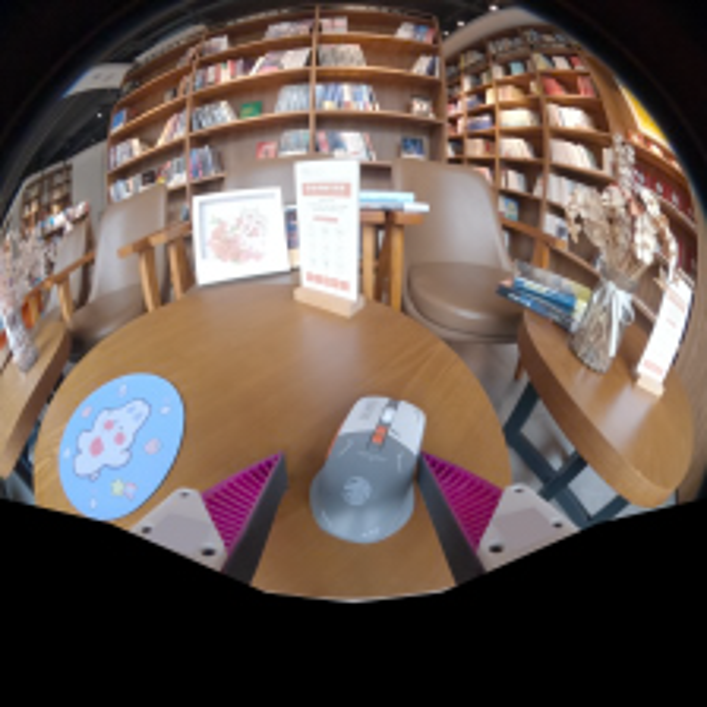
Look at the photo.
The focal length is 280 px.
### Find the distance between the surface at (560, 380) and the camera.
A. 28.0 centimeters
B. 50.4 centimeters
A

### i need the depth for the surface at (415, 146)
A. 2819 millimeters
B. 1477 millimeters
B

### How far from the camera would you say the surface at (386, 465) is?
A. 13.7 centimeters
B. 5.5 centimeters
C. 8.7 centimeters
A

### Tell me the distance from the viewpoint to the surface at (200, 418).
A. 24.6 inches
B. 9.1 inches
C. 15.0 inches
B

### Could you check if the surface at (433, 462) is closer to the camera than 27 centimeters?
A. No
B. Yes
B

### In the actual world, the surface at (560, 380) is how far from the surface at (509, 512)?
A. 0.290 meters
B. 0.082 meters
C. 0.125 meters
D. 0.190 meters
A

